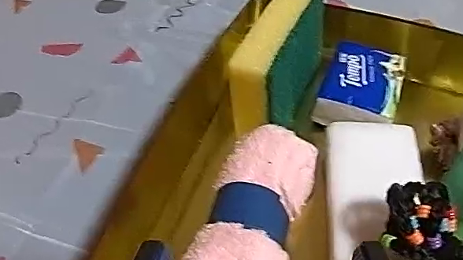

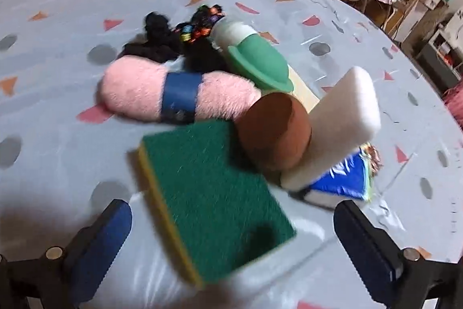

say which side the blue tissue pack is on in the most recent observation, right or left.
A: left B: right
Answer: B: right
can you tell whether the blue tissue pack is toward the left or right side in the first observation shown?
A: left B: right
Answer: B: right
